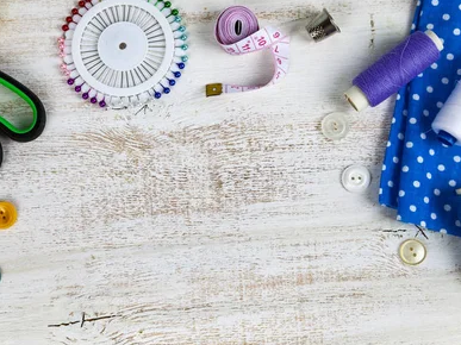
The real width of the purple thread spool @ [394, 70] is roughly 0.9 inches.
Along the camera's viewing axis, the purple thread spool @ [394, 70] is 24.3 inches out.
